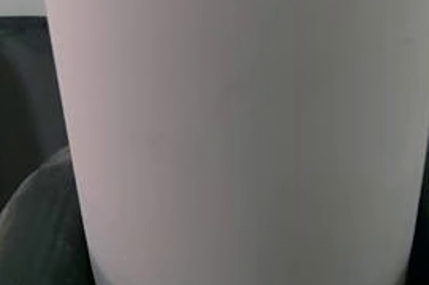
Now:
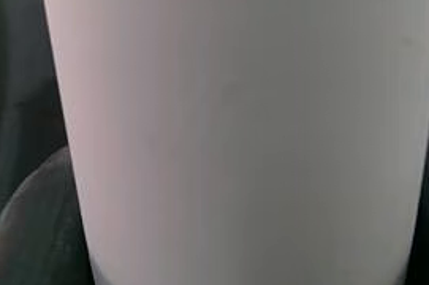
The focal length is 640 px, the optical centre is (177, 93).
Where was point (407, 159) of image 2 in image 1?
on the gripper
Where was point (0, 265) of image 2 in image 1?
on the gripper
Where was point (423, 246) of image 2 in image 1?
on the gripper
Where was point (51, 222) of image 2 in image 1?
on the gripper
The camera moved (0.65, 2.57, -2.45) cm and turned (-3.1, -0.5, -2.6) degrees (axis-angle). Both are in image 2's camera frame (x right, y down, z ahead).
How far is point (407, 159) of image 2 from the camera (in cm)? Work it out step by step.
Same point in image 1: it moves with the camera, so can't triangulate
Depth by eye ~ 5.8 cm
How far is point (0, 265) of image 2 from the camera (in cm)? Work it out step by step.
Same point in image 1: it moves with the camera, so can't triangulate
Depth by eye ~ 6.0 cm
